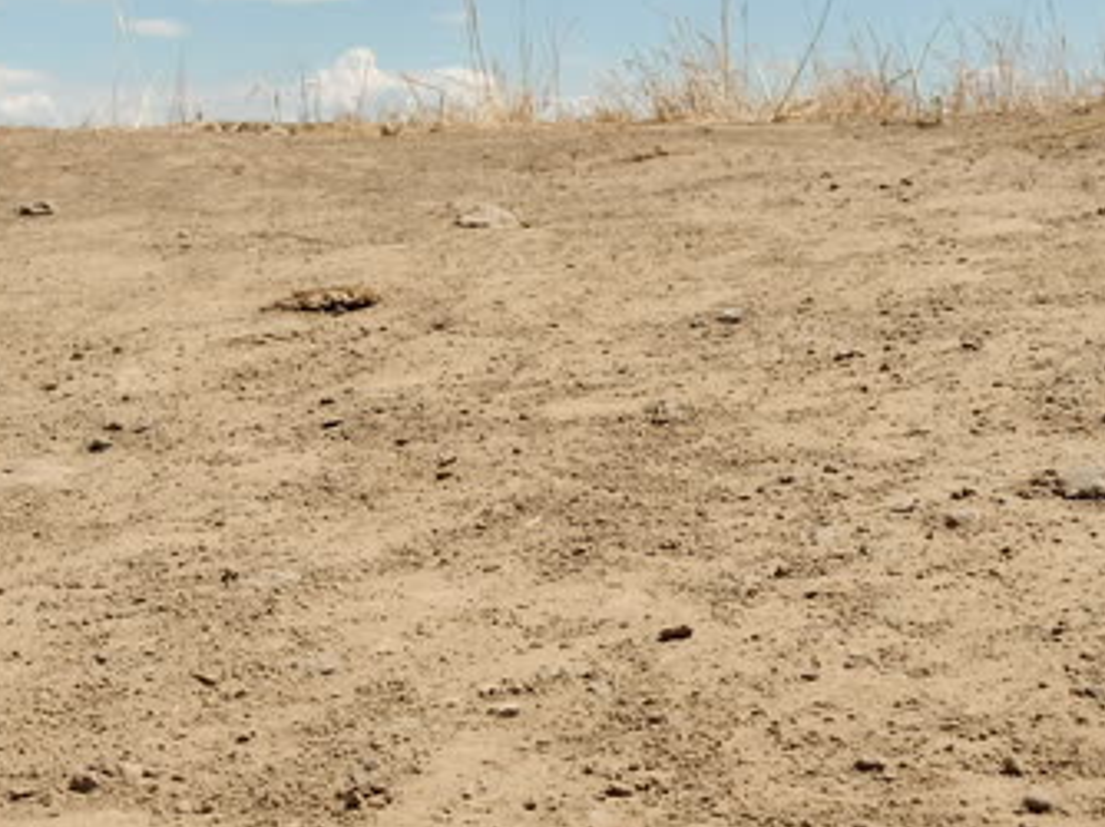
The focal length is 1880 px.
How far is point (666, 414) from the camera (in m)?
3.348
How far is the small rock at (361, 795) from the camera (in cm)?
220.9
